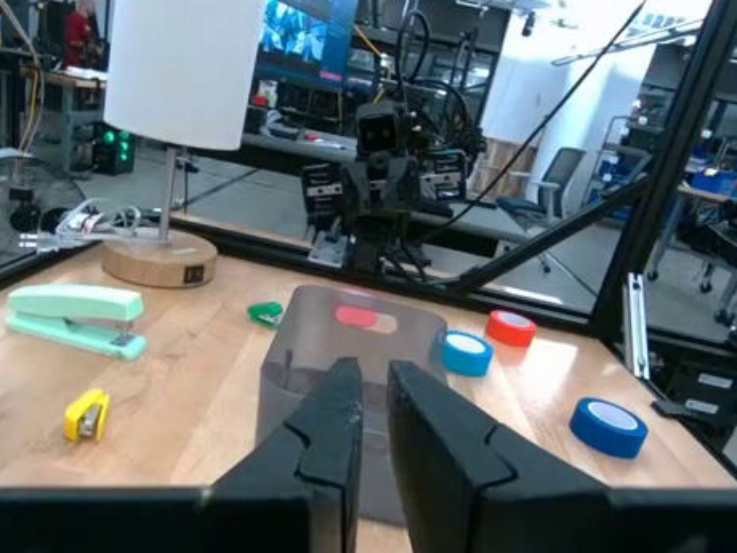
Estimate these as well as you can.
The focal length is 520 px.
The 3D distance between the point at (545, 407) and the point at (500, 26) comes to 449.4 centimeters.
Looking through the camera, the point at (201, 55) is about 52.6 centimeters away.
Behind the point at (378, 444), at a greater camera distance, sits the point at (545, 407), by 22.9 centimeters.
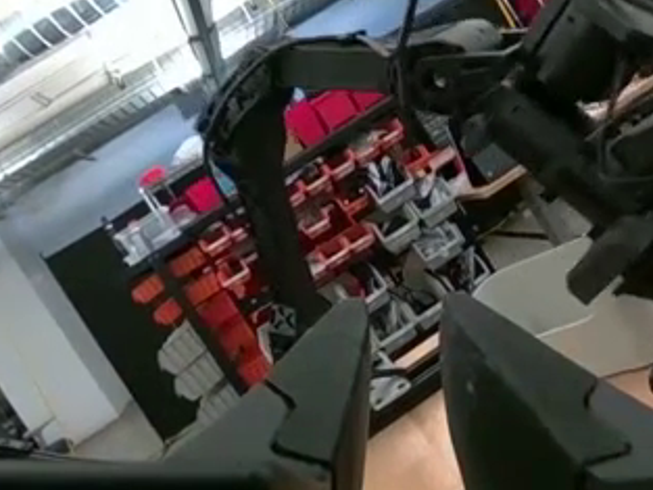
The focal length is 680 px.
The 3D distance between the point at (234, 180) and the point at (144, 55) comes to 388.2 centimeters.
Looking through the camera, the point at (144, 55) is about 421.8 centimeters away.
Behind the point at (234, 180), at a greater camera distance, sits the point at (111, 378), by 403.8 centimeters.
